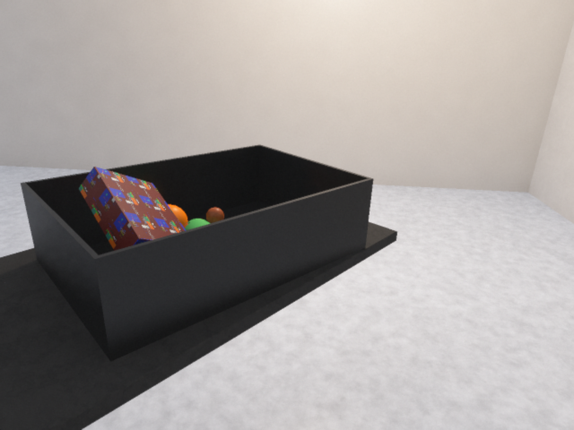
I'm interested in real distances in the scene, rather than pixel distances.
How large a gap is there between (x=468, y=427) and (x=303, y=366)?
0.661 meters

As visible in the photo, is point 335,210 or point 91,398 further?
point 335,210

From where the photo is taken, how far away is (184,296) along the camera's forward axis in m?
0.674

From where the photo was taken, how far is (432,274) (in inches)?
101.40

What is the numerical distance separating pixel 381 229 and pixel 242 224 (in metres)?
0.502

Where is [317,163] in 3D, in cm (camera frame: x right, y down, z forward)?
(7.4, -12.7, 104.1)

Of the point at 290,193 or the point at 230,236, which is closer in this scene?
the point at 230,236

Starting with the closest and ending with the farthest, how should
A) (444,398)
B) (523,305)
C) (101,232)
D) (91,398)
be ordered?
1. (91,398)
2. (101,232)
3. (444,398)
4. (523,305)

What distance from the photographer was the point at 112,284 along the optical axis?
1.908ft

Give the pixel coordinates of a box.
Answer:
(127,209)

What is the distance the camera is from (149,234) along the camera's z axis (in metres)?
0.725

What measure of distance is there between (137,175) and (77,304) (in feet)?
1.209

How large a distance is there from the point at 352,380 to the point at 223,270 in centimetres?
124.3

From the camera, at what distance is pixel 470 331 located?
206.5cm

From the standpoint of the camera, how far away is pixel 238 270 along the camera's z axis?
73.6 cm

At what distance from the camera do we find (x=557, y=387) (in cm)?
174.3

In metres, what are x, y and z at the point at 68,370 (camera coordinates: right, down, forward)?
(-0.310, 0.221, 0.599)

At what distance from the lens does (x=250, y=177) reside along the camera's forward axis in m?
1.207
